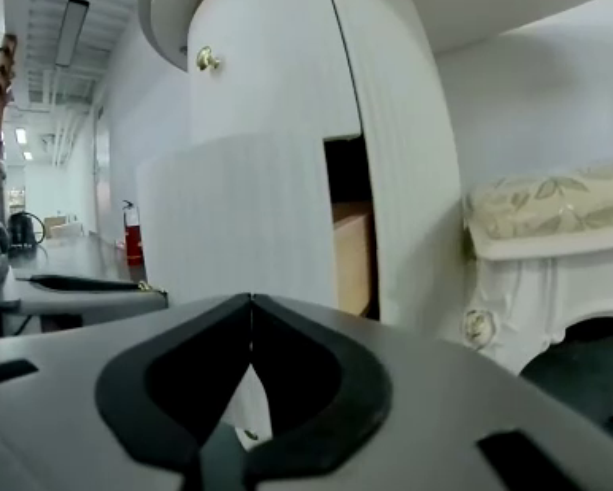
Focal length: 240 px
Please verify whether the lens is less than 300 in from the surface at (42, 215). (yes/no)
Yes
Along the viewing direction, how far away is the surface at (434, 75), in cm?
About 22.7 cm
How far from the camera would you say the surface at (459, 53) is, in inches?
About 17.0 in
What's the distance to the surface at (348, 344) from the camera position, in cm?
About 7.7 cm
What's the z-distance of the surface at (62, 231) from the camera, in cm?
About 298.9 cm
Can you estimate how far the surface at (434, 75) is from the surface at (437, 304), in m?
About 0.253 m
